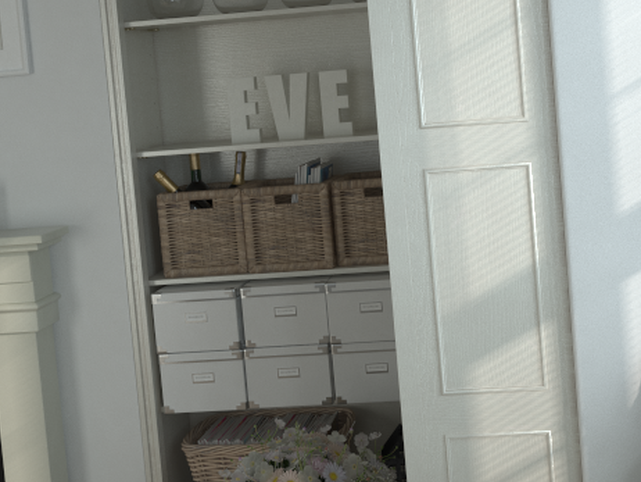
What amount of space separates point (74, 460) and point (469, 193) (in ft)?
6.28

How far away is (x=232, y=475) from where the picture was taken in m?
3.40

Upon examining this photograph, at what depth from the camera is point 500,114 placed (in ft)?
8.84

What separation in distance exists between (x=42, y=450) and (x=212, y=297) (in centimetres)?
69

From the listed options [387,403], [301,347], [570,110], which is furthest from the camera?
[387,403]

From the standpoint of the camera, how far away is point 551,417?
278cm

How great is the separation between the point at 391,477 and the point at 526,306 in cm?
105

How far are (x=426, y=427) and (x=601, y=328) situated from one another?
0.46 metres

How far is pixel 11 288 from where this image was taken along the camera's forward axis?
3.86 m

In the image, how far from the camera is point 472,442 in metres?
2.82

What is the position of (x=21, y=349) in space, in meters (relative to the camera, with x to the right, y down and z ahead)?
(-0.90, 0.32, 3.90)

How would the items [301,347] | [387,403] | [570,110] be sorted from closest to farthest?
[570,110] < [301,347] < [387,403]

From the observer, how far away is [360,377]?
3833 mm

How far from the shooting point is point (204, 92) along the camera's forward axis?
421 centimetres

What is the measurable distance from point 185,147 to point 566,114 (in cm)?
164

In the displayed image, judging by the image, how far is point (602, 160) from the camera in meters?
2.63

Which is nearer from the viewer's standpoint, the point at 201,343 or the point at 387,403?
the point at 201,343

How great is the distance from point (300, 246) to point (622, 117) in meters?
1.50

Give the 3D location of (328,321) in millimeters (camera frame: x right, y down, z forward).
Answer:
(26, 246, 3838)

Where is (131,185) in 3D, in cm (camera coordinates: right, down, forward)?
(-58, -18, 390)

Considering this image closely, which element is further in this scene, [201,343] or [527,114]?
[201,343]

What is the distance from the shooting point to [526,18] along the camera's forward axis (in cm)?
265

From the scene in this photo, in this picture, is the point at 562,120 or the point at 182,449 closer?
the point at 562,120
